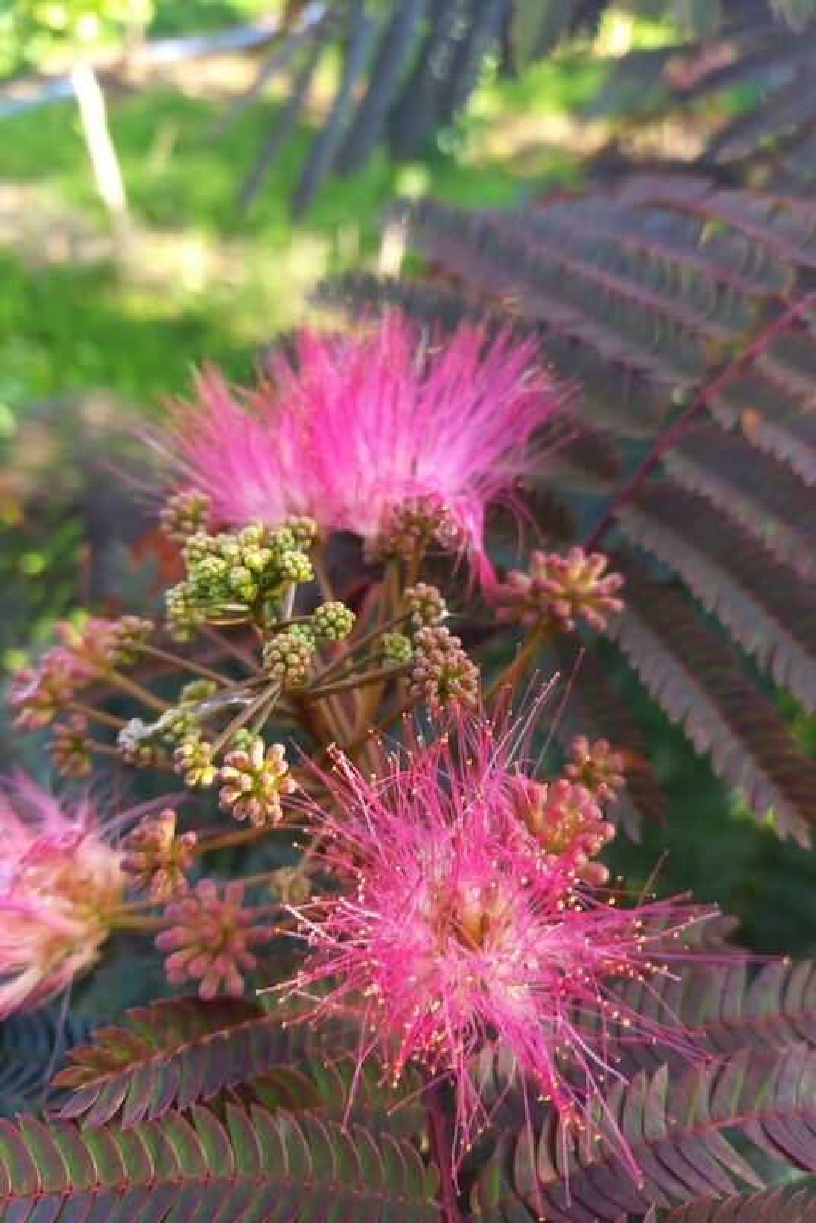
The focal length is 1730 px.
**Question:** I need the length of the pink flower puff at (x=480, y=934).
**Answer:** 5.0 centimeters

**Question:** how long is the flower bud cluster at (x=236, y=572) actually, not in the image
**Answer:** 1.6 centimeters

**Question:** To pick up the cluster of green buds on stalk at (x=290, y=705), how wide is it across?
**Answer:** 6.1 centimeters

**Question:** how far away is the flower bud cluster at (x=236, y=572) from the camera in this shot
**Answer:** 17.0 centimeters

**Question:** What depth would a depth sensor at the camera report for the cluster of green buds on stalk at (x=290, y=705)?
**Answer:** 18.1 centimeters

